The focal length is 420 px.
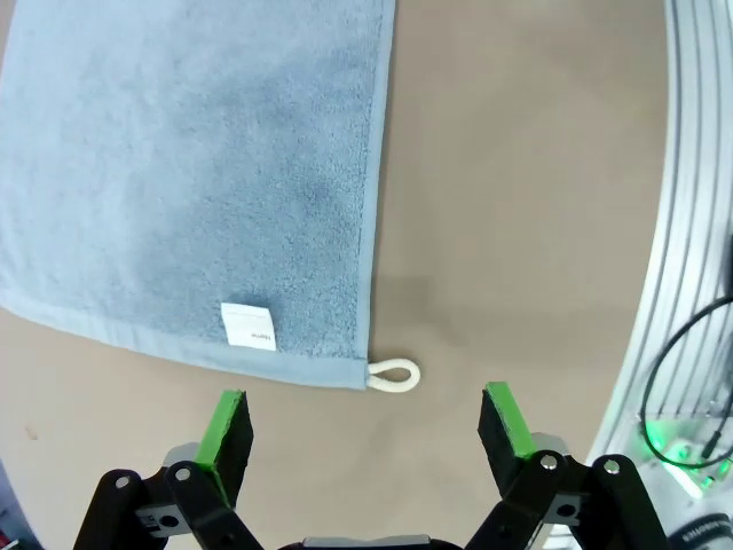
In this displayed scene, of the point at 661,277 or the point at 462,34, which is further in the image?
the point at 661,277

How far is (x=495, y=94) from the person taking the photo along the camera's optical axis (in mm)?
202

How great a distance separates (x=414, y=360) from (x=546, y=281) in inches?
3.56

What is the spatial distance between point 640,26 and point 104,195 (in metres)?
0.362

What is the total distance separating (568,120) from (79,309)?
0.351 metres

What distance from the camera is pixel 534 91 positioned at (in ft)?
0.653

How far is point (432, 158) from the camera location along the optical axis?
0.704 ft

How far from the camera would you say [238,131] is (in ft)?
0.724

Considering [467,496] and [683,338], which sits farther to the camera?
[683,338]

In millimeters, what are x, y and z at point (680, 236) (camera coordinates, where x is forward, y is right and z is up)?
(334, 320, 47)

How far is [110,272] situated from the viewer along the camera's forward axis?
0.821 ft

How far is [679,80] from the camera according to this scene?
29.5 centimetres

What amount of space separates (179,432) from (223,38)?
27.1cm

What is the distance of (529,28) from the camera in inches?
7.48

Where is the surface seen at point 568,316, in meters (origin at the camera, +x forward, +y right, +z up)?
(0.226, 0.120, -0.020)

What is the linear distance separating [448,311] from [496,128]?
4.14 inches

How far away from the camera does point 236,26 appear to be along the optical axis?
205 mm

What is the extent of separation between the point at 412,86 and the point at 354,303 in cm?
12.5

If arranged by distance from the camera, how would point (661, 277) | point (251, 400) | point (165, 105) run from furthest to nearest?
point (661, 277)
point (251, 400)
point (165, 105)

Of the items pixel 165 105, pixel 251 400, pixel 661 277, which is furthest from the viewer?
pixel 661 277

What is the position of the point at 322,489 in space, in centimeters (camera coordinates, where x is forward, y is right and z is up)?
(27.3, -3.1, -14.9)

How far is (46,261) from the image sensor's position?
255 mm

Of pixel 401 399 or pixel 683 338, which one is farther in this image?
pixel 683 338
